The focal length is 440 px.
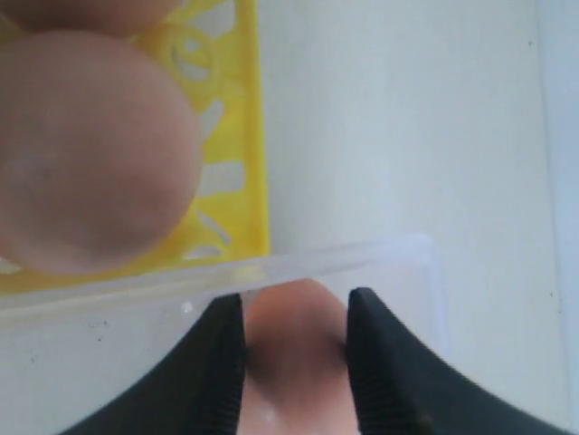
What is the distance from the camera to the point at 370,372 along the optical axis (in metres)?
0.08

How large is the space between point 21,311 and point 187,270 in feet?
0.15

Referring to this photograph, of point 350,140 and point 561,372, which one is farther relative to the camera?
point 561,372

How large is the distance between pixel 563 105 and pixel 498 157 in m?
0.08

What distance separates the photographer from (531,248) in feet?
0.90

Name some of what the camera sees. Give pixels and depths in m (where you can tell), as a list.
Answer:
- seated egg [91,153]
- tray [237,181]
- box wall [136,288]: 0.134 m

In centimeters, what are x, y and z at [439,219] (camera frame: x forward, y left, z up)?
(22.2, -7.5, -1.0)

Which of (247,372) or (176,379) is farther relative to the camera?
(247,372)

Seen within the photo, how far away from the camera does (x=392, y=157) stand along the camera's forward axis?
20.4 cm

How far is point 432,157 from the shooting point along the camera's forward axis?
22.1 cm

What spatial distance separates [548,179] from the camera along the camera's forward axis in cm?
29.0

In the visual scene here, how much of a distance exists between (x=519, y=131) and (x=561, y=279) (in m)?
0.10

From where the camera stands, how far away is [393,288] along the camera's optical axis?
0.657 feet

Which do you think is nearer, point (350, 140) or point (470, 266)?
point (350, 140)

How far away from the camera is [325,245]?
178mm

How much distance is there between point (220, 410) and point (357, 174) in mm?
136

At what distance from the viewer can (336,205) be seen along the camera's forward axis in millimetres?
182

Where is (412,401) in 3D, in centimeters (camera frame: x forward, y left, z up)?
(6.8, -1.9, -3.0)
